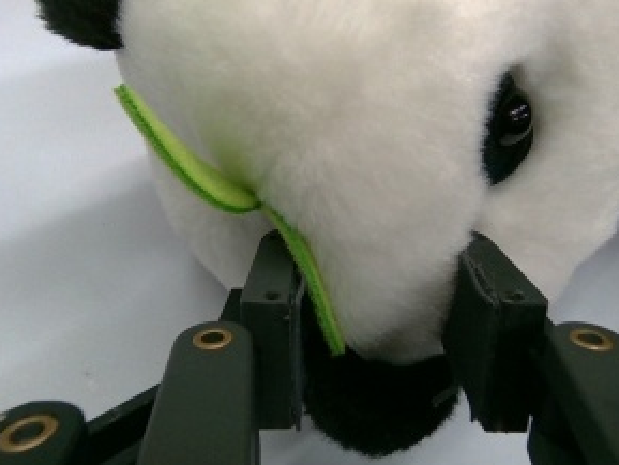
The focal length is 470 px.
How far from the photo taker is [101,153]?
167 millimetres

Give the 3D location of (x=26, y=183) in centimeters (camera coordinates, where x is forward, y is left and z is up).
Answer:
(15.3, 9.0, 1.6)

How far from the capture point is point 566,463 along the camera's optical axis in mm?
65

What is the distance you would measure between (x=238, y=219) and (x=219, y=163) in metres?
0.02

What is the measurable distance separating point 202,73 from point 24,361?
87mm

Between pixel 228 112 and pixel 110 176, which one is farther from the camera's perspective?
pixel 110 176

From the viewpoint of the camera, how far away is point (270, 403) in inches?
3.08

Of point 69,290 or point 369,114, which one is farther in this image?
point 69,290

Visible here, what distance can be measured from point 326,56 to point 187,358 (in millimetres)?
61

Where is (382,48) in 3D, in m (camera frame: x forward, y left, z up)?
(0.091, -0.014, 0.036)

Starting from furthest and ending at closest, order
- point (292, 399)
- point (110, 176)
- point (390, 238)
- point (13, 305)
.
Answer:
point (110, 176), point (13, 305), point (390, 238), point (292, 399)

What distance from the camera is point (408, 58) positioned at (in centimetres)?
9.1

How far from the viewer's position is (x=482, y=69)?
0.09m

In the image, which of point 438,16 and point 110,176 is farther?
point 110,176

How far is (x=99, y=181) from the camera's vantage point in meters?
0.16

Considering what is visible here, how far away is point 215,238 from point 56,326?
0.168ft

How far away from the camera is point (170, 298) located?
0.462ft

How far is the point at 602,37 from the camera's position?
0.331 feet

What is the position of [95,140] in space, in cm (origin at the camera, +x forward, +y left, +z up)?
(17.0, 7.6, 3.3)

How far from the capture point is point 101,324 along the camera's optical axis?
131 mm

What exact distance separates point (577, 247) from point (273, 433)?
0.09 m

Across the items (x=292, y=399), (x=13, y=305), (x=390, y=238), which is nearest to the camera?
(x=292, y=399)
